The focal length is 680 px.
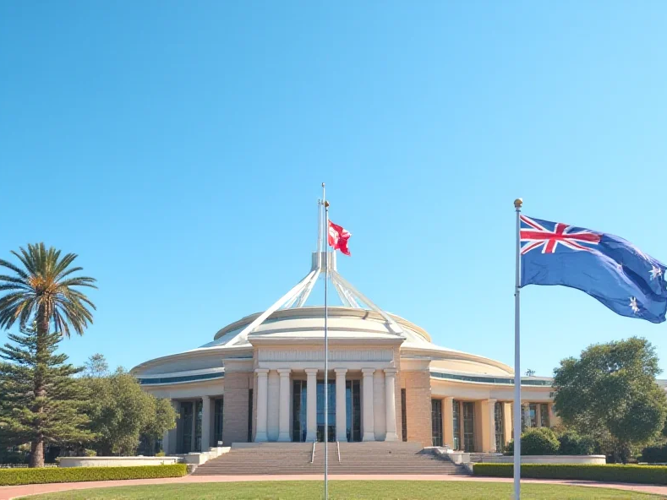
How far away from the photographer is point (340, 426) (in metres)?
52.5

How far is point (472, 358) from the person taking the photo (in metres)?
70.8

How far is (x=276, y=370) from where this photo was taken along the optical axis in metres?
53.5

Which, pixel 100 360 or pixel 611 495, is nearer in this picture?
pixel 611 495

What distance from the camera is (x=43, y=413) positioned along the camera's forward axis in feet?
133

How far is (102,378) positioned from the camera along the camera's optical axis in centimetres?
4877

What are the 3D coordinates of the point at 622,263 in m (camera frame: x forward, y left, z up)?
(17.77, -7.54, -0.37)

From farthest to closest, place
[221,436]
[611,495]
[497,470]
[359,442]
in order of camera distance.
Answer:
[221,436] → [359,442] → [497,470] → [611,495]

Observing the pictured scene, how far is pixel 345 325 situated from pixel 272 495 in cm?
3829

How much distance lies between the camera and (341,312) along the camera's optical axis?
6825 cm

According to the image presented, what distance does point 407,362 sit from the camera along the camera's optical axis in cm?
5669

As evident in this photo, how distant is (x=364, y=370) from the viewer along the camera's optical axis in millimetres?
53219

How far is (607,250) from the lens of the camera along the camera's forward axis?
18004 millimetres

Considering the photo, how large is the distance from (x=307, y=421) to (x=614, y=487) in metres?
25.7

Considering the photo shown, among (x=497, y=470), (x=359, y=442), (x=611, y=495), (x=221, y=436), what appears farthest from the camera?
(x=221, y=436)

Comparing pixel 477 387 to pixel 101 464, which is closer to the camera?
pixel 101 464

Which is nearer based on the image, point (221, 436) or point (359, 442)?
point (359, 442)

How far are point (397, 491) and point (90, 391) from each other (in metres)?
25.5

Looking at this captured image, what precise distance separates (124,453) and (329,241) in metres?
29.7

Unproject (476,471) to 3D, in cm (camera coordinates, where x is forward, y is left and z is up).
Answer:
(3922, -823, -1279)

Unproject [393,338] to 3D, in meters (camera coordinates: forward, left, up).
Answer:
(53.47, -4.71, -6.94)

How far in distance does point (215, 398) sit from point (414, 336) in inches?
877

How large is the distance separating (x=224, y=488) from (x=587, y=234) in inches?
779
